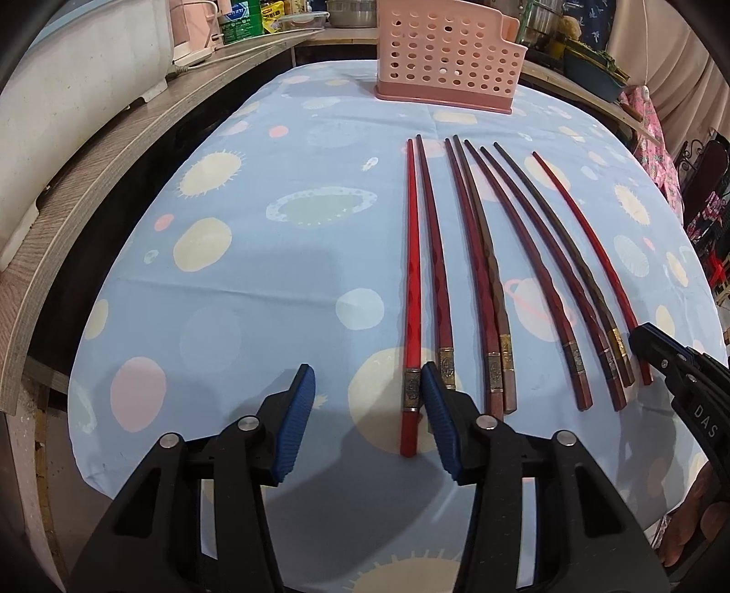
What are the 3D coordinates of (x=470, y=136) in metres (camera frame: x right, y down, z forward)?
(0.104, -0.158, 0.232)

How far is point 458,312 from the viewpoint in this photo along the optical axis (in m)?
0.14

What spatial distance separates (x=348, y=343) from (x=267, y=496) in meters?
0.08

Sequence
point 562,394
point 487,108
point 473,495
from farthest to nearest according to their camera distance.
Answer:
point 487,108 → point 562,394 → point 473,495

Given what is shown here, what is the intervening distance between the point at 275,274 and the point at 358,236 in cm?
5.4

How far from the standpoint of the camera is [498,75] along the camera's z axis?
0.775 ft

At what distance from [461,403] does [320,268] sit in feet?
0.34

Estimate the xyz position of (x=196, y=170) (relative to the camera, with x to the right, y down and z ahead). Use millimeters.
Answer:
(-160, -118, 212)

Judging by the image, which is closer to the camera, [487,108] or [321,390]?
[321,390]

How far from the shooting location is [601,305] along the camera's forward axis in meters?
0.14

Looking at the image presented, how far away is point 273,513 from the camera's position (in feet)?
0.30

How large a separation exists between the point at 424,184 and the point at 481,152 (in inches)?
3.38

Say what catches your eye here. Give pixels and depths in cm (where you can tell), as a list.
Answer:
- blue patterned tablecloth [255, 255]: 16.0 cm
- wooden counter [91, 151]
- white appliance [72, 77]

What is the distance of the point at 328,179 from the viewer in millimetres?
194

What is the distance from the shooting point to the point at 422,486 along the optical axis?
10.0cm

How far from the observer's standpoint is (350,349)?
0.434 ft

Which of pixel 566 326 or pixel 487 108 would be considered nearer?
pixel 566 326

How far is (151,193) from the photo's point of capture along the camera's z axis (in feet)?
0.68
